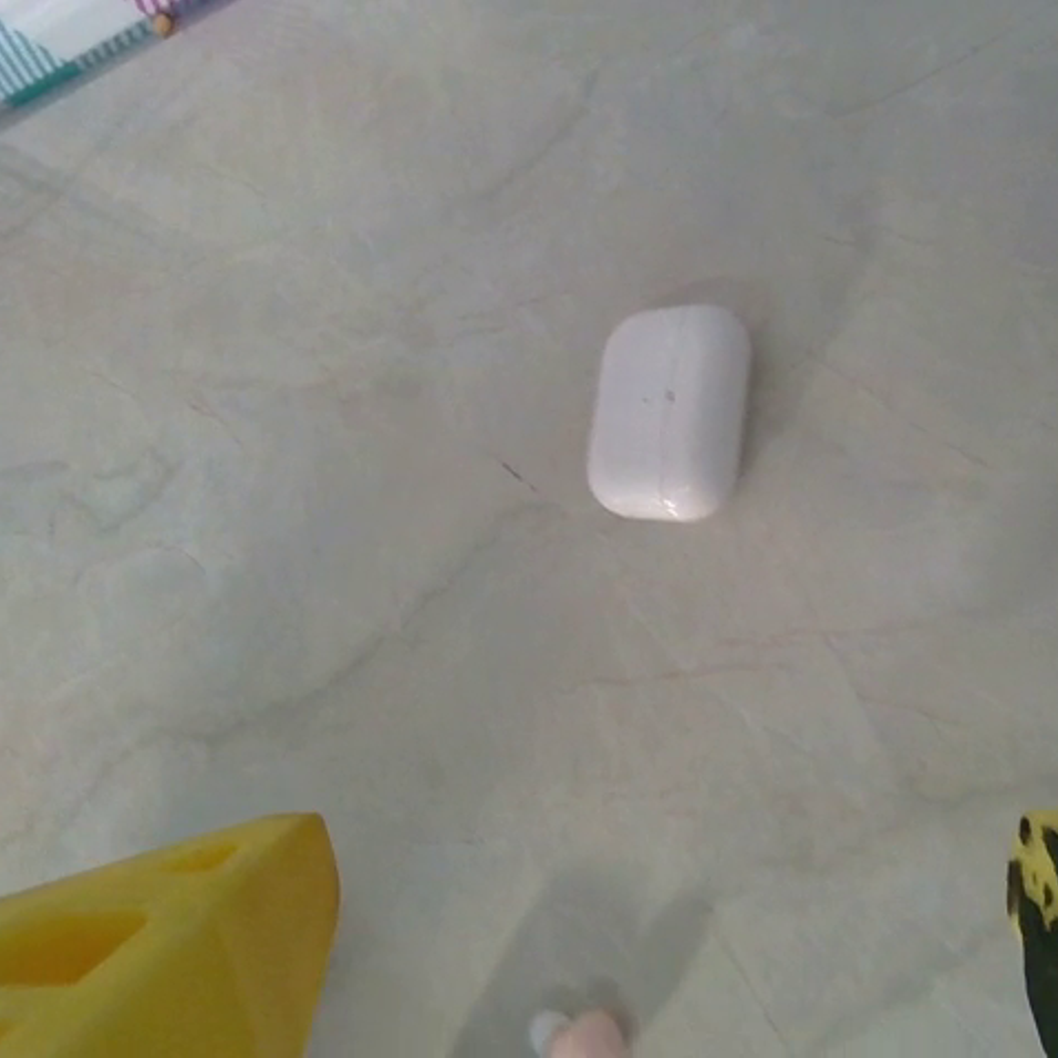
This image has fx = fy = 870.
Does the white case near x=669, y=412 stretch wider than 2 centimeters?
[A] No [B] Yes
[B]
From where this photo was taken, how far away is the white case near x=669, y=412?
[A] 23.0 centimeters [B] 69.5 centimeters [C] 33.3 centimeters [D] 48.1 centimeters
[A]
